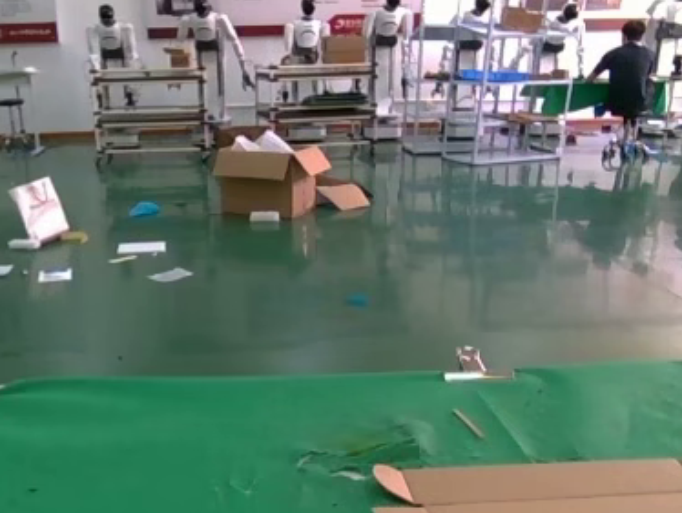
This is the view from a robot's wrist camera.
Prompt: please estimate depth for the spot at pixel <292, 508>
Use feet. Round it. Spell it out.
Response: Two feet.

Prompt: I'm checking: the spot at pixel <245, 139> further than 9 feet from the camera? Reply YES or NO.
Response: YES.

Prompt: Along the camera's optical axis, how much farther is the spot at pixel <467, 61> than the spot at pixel <620, 329> in feet? Round it. Spell it out.
Response: Nine feet.

Prompt: Is the distance from the camera to the spot at pixel <646, 322> greater than the distance to the spot at pixel <55, 2>? Reply YES or NO.
Response: NO.

Prompt: How far away from the viewer does the spot at pixel <175, 192> sit in feet? Round it. Spell it out.
Response: Sixteen feet.

Prompt: distance the spot at pixel <620, 329> and the spot at pixel <292, 508>
Use feet. Round it. Spell it out.
Response: Eight feet.

